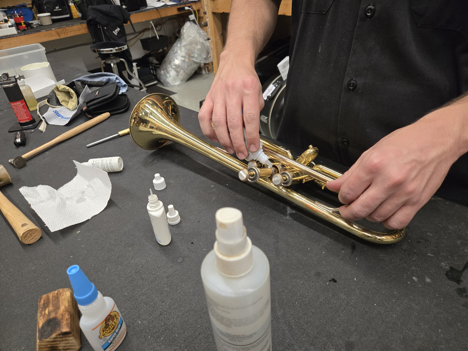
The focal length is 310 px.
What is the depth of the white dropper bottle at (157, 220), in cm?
42.6
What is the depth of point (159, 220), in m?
0.414
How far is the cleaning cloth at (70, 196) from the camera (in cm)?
53.3
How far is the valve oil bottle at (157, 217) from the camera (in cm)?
42.6
